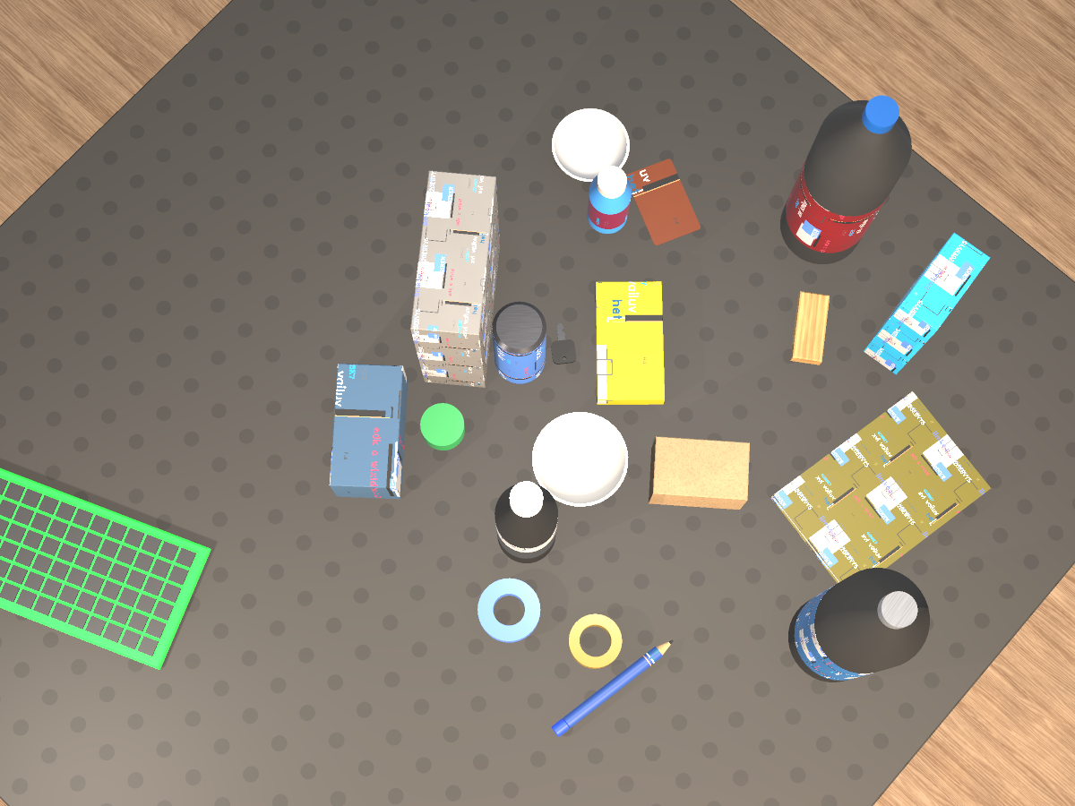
**Question:** What depth would a depth sensor at the camera report for the card at (663, 201)?
A) 1.75m
B) 0.94m
**Answer:** A

**Question:** What's the depth to the bowl at (589, 143)?
A) 0.68m
B) 1.09m
C) 1.76m
**Answer:** C

**Question:** need distance the card at (663, 201) to the bottle at (609, 201)
A) 0.11m
B) 0.05m
**Answer:** A

**Question:** How far is the bowl at (589, 143) to the surface at (952, 284)?
A) 0.24m
B) 0.43m
**Answer:** B

**Question:** Where along the depth axis is the bottle at (609, 201), counting from the camera?
A) 1.66m
B) 3.28m
**Answer:** A

**Question:** Camera-to-surface at (37, 446) range?
A) 1.69m
B) 0.85m
C) 0.22m
D) 0.43m
**Answer:** A

**Question:** What distance is there between the surface at (37, 446) and the surface at (577, 142)?
A) 0.65m
B) 0.34m
C) 0.18m
D) 1.25m
**Answer:** A

**Question:** Are the camera and the surface at (998, 544) separated by more than 0.95m?
A) No
B) Yes
**Answer:** B

